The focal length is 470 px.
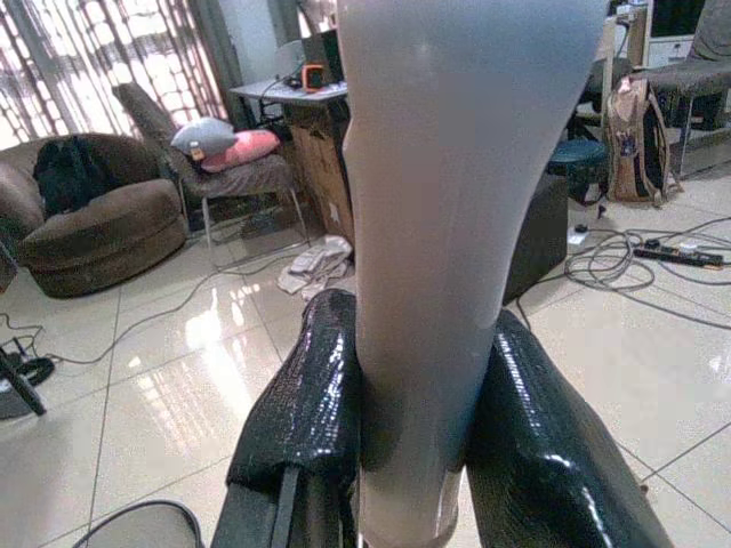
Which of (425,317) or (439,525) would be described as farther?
(439,525)

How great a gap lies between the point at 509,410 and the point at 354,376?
0.072 ft

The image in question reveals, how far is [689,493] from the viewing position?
0.82 m

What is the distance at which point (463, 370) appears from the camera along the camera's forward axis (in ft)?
0.21

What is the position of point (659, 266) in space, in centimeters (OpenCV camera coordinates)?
(86.5, -2.5, 138.5)

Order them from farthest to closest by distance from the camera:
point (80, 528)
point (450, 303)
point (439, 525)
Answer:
point (80, 528)
point (439, 525)
point (450, 303)

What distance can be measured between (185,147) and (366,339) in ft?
6.07

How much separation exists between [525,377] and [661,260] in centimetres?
159.1

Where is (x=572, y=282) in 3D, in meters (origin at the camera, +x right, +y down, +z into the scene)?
(0.609, 0.024, 1.400)

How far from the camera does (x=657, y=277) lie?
1341mm

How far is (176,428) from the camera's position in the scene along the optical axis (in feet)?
3.90

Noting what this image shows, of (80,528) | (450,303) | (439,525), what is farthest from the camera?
(80,528)

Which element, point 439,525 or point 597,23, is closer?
point 597,23

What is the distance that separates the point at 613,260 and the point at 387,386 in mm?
1577

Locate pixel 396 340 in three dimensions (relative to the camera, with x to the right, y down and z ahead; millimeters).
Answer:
(3, 9, 61)

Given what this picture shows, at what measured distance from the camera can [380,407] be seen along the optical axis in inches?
2.71

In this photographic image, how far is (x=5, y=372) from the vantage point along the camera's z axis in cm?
126.7

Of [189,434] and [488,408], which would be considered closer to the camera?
[488,408]

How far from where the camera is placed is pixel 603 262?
1453 mm

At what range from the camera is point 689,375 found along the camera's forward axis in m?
1.03

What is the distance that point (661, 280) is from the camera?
1.33 meters

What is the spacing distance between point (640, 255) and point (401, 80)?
5.311 feet
